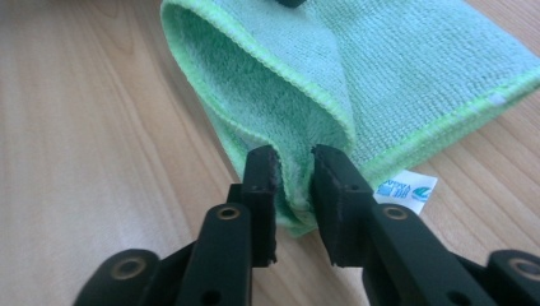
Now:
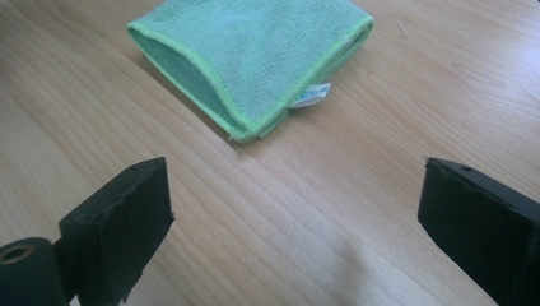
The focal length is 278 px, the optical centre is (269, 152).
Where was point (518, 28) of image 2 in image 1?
out of view
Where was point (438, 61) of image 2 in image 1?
out of view
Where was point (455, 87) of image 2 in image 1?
out of view
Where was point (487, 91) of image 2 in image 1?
out of view
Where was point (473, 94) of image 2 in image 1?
out of view
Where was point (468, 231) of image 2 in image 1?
on the gripper
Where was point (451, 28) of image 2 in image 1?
out of view
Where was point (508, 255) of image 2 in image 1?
on the gripper
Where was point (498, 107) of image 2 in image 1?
out of view
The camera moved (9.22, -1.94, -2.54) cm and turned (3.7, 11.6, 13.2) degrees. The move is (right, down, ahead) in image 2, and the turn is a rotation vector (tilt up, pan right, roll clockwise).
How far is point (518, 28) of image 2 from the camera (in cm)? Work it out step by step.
Match in image 1: out of view, so can't triangulate
Depth ≈ 21.5 cm
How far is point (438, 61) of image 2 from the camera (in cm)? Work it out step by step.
Match in image 1: out of view, so can't triangulate
Depth ≈ 20.0 cm
